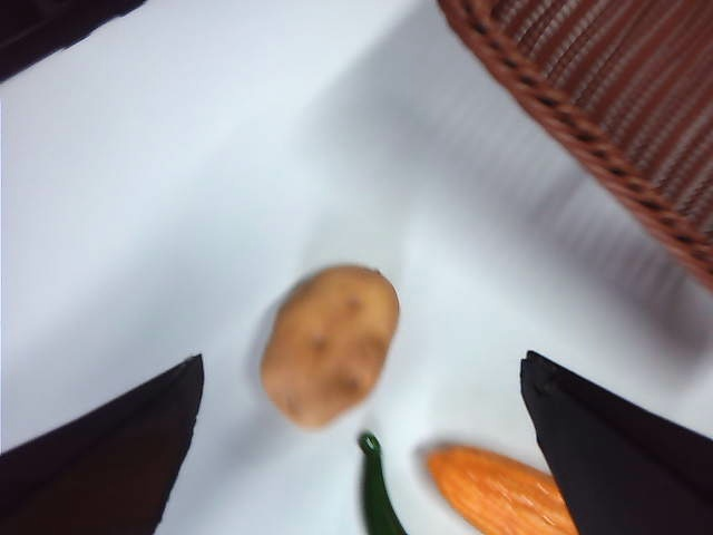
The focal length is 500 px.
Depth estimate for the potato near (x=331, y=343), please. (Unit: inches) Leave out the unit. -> 10.2
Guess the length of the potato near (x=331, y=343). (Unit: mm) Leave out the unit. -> 90
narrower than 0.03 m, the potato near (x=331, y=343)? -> No
